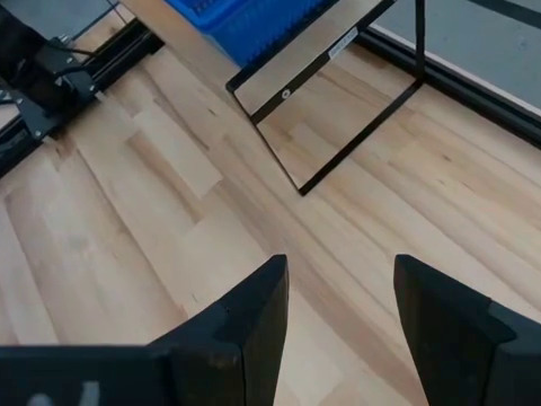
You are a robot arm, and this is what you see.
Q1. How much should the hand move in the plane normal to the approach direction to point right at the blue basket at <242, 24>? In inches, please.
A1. left by 2.4, up by 3.4

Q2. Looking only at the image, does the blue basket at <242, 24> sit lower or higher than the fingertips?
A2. higher

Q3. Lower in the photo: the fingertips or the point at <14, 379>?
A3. the point at <14, 379>

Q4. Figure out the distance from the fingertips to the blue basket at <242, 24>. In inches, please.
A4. 9.2

